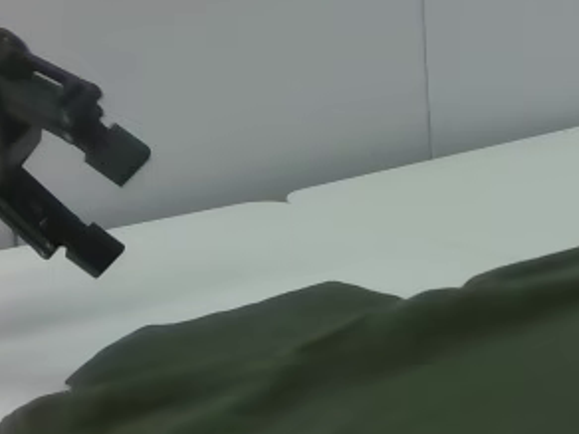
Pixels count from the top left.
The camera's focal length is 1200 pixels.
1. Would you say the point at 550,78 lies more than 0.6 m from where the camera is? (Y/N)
Y
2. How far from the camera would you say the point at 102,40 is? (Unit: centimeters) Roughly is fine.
approximately 90 cm
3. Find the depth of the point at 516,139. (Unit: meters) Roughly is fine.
approximately 1.12 m
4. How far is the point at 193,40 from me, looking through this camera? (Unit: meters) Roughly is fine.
approximately 0.93 m
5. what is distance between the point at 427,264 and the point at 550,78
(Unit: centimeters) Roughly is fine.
approximately 46 cm
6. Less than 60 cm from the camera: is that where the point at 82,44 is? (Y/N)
N
